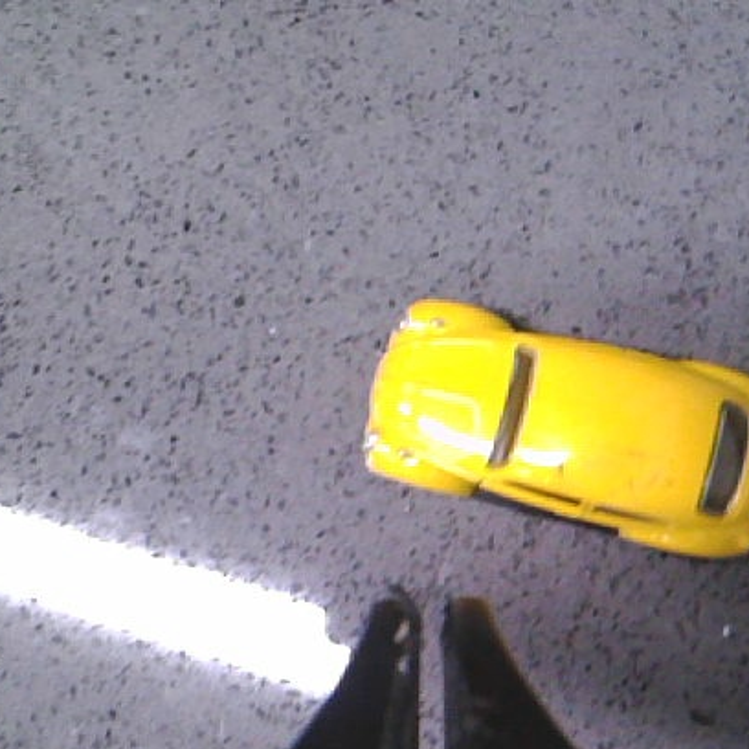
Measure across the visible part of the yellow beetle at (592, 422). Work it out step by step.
Physical size ≈ 4.2 cm
Edges: (569, 517), (611, 346)
Size in pixels = √((611 - 569)² + (517 - 346)²) = 176 px
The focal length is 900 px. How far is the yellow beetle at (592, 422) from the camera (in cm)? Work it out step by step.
Distance = focal length × physical size / size in pixels = 900 × 4.2 / 176 = 21.5 cm
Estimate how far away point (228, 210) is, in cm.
25.8
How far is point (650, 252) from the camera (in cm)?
24.5
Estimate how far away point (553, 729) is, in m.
0.09
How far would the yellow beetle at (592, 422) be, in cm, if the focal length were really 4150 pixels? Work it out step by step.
Distance = focal length × physical size / size in pixels = 4150 × 4.2 / 176 = 99.0 cm
